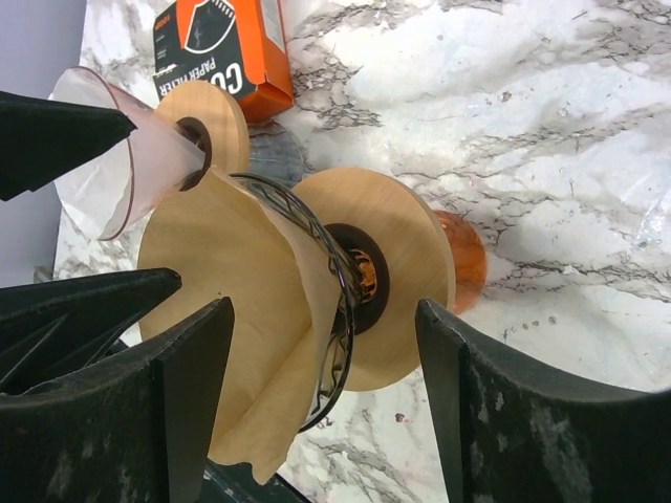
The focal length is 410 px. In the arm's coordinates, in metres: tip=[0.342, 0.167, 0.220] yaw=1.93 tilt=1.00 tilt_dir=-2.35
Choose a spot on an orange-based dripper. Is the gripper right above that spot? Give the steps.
Orange-based dripper: pixel (469, 256)
Spot straight below the gripper: (398, 293)
Gap right in the picture ≈ -0.002 m
Gap up in the picture ≈ 0.018 m
Picture right, in the arm's axes = (cos(yaw), sin(yaw)) = (cos(1.93), sin(1.93)) = (-0.352, 0.936)
Picture up, in the arm's axes = (-sin(yaw), cos(yaw)) = (-0.936, -0.352)
Move = gap right * picture right + gap up * picture up = -0.002 * (-0.352, 0.936) + 0.018 * (-0.936, -0.352) = (-0.016, -0.008) m
New position = tip + move = (0.342, 0.167) + (-0.016, -0.008) = (0.326, 0.159) m
Length of the move = sqrt((-0.016)^2 + (-0.008)^2) = 0.018 m
Lined up (within 0.02 m)? 0.018 < 0.02, so yes
